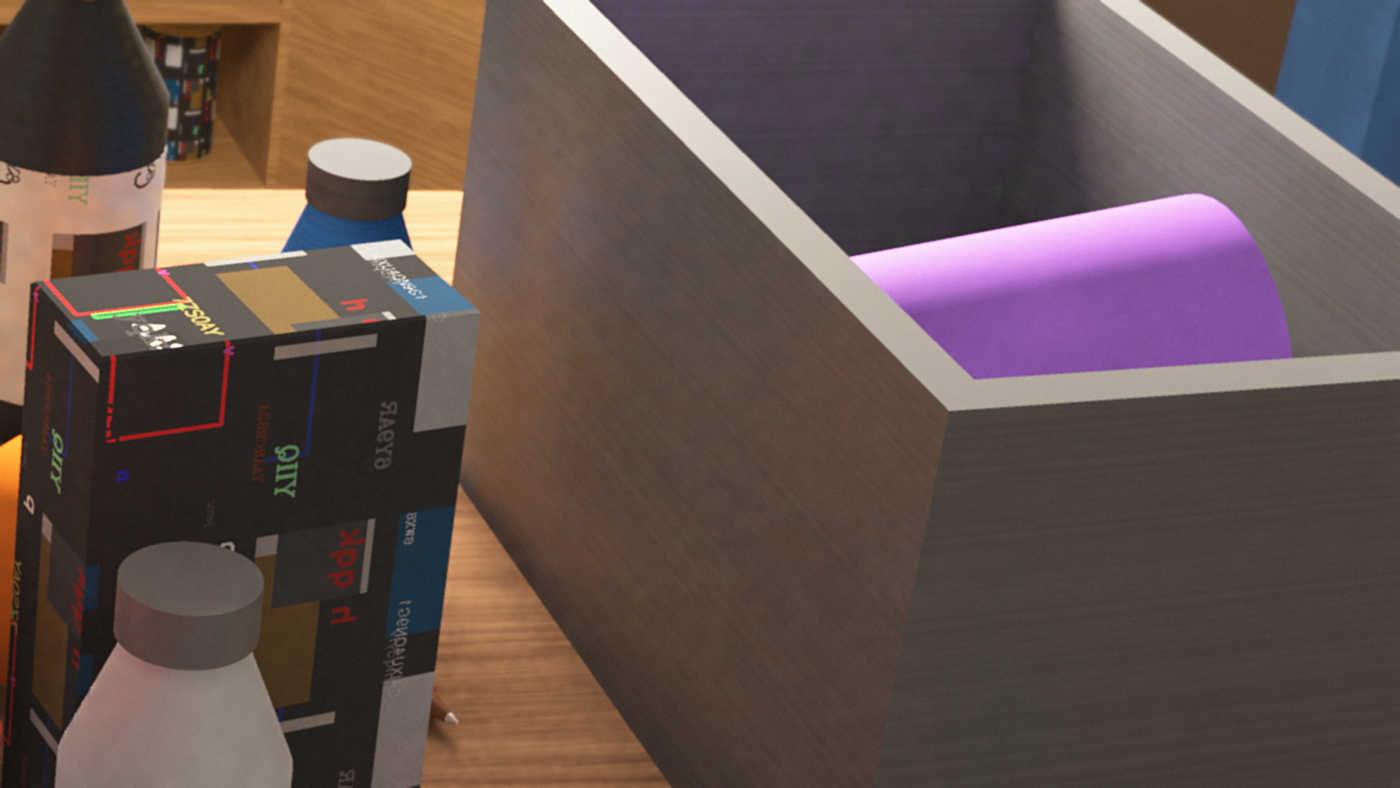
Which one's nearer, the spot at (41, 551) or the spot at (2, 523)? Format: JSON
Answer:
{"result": "spot at (41, 551)"}
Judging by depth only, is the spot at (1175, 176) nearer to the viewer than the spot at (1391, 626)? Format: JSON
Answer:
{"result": false}
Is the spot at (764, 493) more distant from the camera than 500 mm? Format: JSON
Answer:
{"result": true}
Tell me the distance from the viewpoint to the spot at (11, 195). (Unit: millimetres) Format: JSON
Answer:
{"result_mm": 968}
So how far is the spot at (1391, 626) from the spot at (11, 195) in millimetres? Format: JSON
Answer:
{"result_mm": 427}
